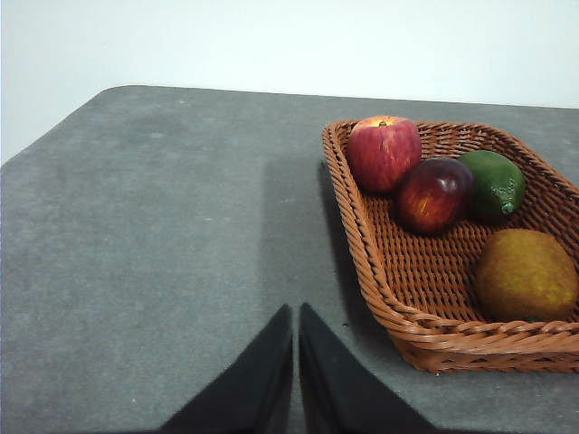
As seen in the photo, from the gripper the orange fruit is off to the right.
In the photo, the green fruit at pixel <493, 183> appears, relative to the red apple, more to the right.
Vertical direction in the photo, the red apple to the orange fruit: down.
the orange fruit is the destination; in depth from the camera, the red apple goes closer
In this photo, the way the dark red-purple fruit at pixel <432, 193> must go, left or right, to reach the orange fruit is right.
